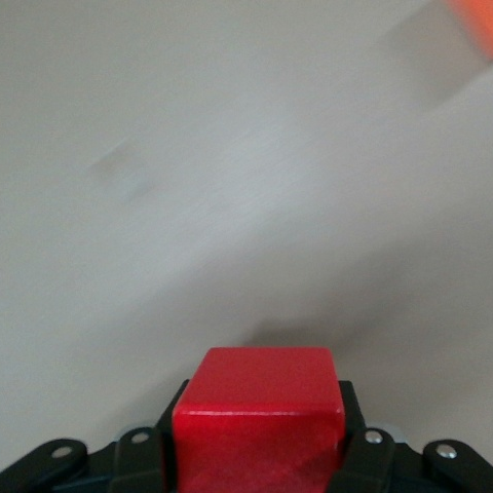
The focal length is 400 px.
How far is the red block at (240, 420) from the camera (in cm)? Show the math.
True size ≈ 4.7 cm
Edges: (173, 420), (343, 420)
Size in the image = 343 − 173 = 170 px
Depth = focal length × true size ÷ size in the image = 400 × 4.7 ÷ 170 = 11.1 cm
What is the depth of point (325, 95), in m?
0.225
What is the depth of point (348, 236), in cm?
22.6
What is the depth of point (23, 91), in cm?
21.5
